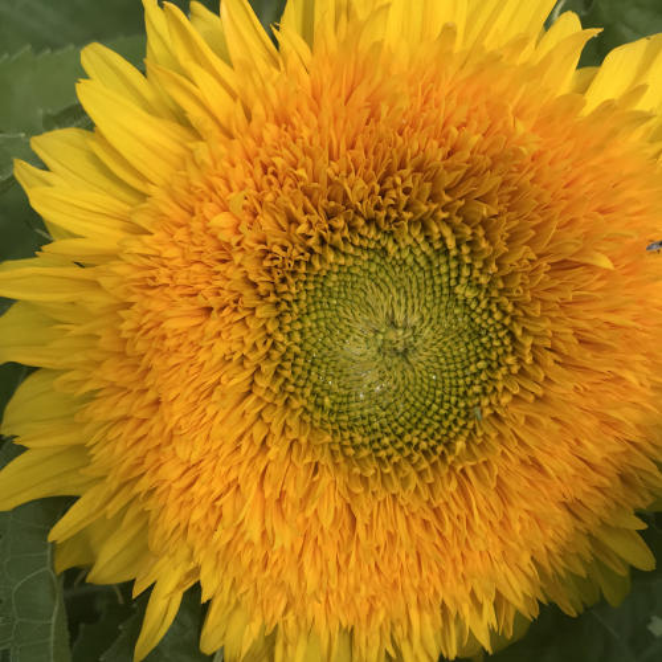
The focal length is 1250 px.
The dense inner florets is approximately 2 in in width.
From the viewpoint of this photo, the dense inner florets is 11 in away.
